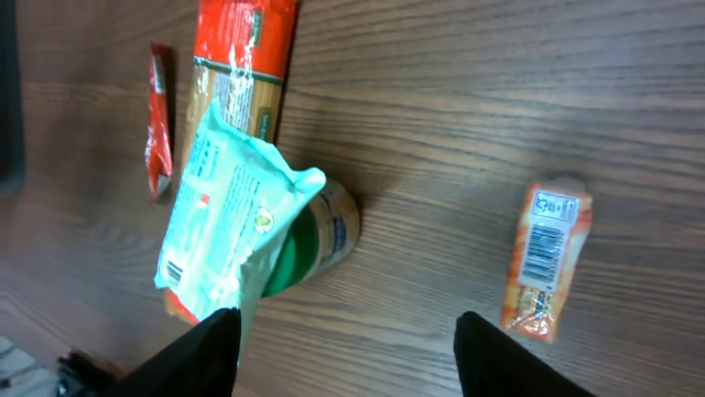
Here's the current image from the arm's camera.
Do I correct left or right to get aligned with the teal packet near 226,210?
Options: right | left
left
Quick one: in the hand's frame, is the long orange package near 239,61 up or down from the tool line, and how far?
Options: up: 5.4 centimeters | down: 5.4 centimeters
up: 5.4 centimeters
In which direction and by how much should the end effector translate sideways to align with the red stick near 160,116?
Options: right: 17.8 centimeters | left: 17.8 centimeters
left: 17.8 centimeters
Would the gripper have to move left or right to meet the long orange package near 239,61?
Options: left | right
left
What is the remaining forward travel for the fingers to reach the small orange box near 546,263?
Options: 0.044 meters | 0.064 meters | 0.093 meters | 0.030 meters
0.064 meters
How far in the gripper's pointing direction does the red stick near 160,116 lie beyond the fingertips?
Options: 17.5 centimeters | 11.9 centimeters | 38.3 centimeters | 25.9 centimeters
25.9 centimeters
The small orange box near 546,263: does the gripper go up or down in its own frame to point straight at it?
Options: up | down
down
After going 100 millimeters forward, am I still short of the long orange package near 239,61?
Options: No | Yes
Yes
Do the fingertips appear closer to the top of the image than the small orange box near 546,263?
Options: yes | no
no
